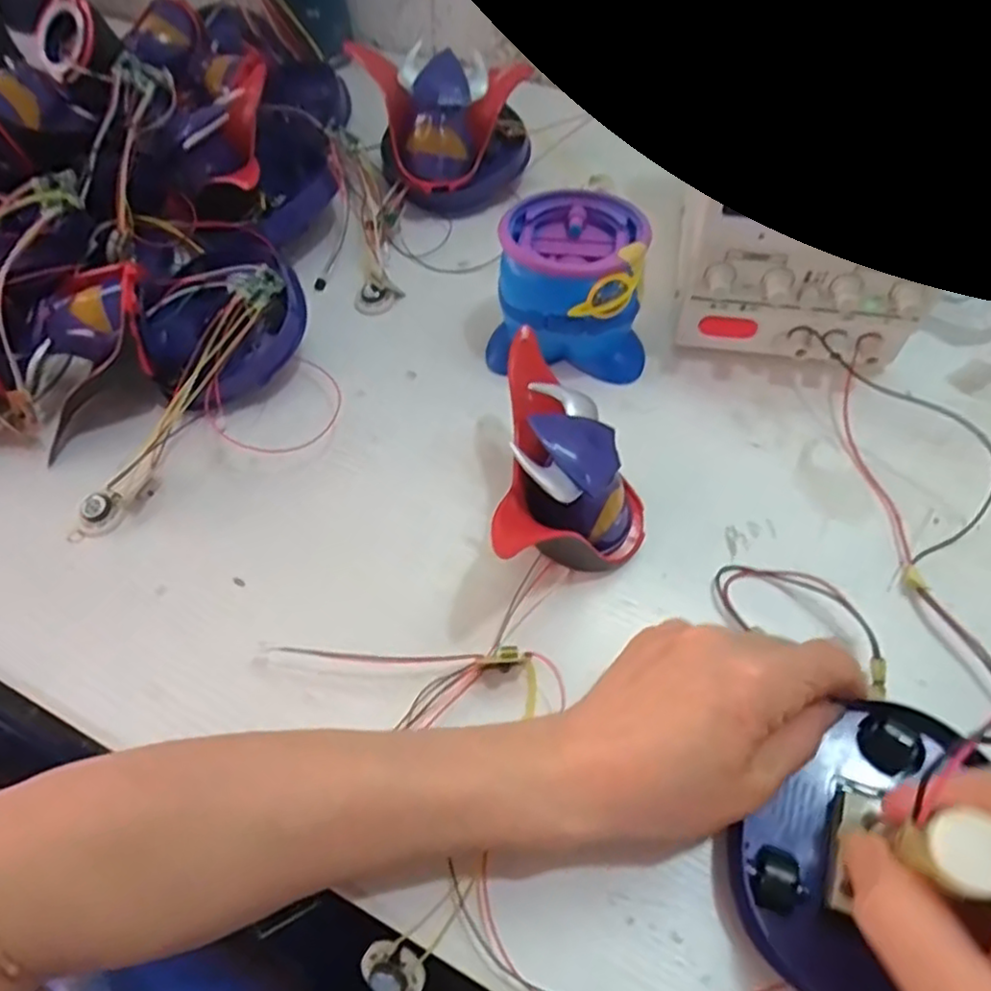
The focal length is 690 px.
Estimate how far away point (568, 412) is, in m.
0.299
